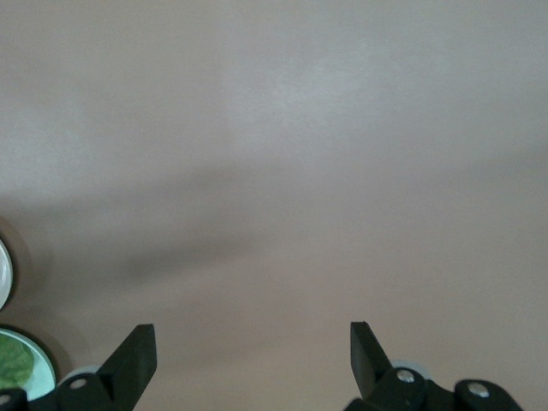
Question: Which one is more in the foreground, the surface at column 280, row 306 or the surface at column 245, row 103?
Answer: Should be the surface at column 245, row 103.

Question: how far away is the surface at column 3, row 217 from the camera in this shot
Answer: Estimated at 50.0 cm.

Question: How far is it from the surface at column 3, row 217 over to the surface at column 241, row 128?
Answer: They're about 38.8 cm apart.

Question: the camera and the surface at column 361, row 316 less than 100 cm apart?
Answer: Yep.

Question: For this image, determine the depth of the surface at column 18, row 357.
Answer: The depth is 52.8 cm.

